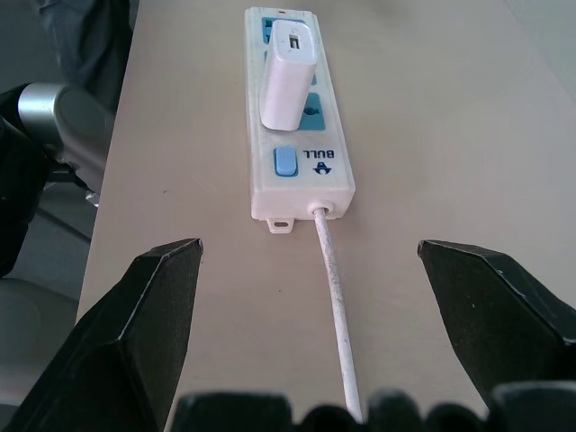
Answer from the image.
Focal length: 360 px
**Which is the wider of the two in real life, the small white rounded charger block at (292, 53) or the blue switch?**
the small white rounded charger block

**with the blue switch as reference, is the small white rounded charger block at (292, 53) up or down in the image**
up

